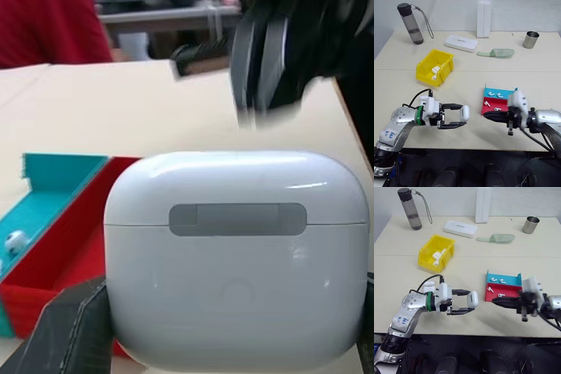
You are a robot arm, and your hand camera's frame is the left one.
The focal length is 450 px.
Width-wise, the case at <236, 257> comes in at 5 cm.
